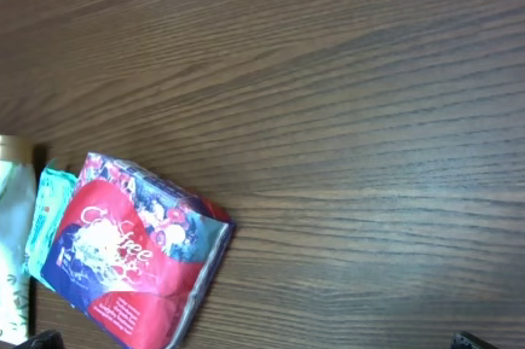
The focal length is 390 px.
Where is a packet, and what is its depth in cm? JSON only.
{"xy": [143, 234], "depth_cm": 28.5}
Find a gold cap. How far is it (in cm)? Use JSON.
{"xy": [0, 146], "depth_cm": 37.3}
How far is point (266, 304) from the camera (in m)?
0.304
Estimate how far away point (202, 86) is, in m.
0.351
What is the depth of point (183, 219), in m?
0.277
